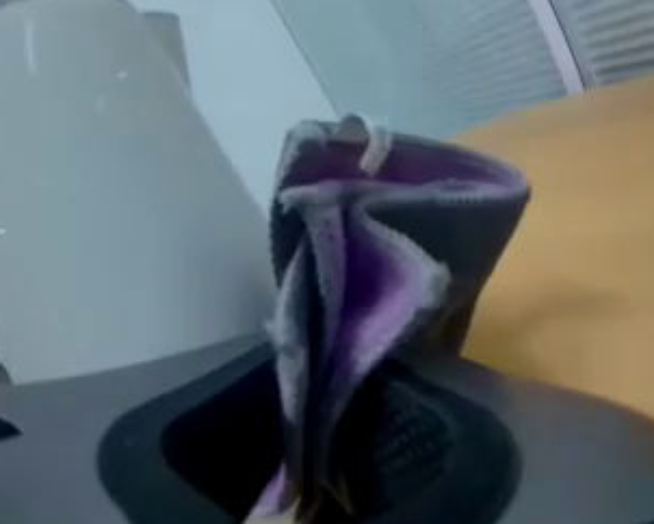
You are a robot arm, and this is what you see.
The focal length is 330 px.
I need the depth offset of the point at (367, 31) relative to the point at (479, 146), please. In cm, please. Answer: 31.5 centimetres
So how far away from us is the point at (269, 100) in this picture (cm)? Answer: 135.0 centimetres
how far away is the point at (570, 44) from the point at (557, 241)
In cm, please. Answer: 41.2 centimetres
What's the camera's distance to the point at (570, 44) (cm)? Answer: 37.5 centimetres
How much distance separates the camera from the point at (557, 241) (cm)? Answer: 22.8 centimetres
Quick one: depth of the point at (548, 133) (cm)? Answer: 36.7 centimetres
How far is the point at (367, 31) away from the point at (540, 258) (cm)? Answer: 86.4 centimetres
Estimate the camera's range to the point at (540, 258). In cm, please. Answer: 22.8 centimetres
